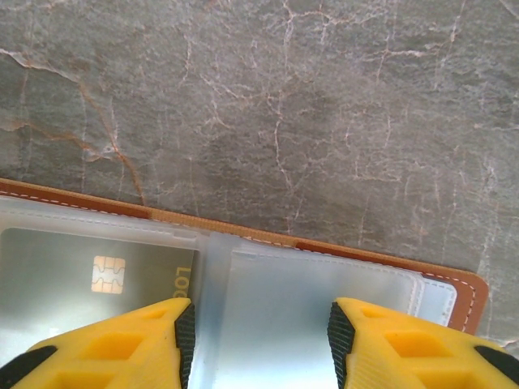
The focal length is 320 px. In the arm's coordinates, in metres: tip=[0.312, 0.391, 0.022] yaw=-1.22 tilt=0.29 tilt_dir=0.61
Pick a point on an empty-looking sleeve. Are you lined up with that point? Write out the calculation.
Empty-looking sleeve: pixel (316, 308)
Going straight down, the gripper lands at: (264, 311)
Offset right in the image ≈ 0.016 m
Offset up in the image ≈ 0.003 m
Image right, in the arm's axes = (cos(yaw), sin(yaw)) = (cos(-1.22), sin(-1.22)) = (0.344, -0.939)
Image up, in the arm's axes = (-sin(yaw), cos(yaw)) = (0.939, 0.344)
Move = offset right * image right + offset up * image up = 0.016 * (0.344, -0.939) + 0.003 * (0.939, 0.344) = (0.008, -0.014) m
Target = tip + move = (0.312, 0.391) + (0.008, -0.014) = (0.320, 0.377) m
Length of the move = sqrt(0.008^2 + (-0.014)^2) = 0.016 m
Lined up (within 0.02 m)? 0.016 < 0.02, so yes
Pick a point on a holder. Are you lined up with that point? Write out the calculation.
Holder: pixel (454, 284)
Going straight down, the gripper lands at: (264, 311)
Offset right in the image ≈ 0.056 m
Offset up in the image ≈ 0.008 m
Image right, in the arm's axes = (cos(yaw), sin(yaw)) = (cos(-1.22), sin(-1.22)) = (0.344, -0.939)
Image up, in the arm's axes = (-sin(yaw), cos(yaw)) = (0.939, 0.344)
Move = offset right * image right + offset up * image up = 0.056 * (0.344, -0.939) + 0.008 * (0.939, 0.344) = (0.027, -0.050) m
Target = tip + move = (0.312, 0.391) + (0.027, -0.050) = (0.339, 0.341) m
Length of the move = sqrt(0.027^2 + (-0.050)^2) = 0.057 m
Lined up (within 0.02 m)? 0.057 >= 0.02, so no
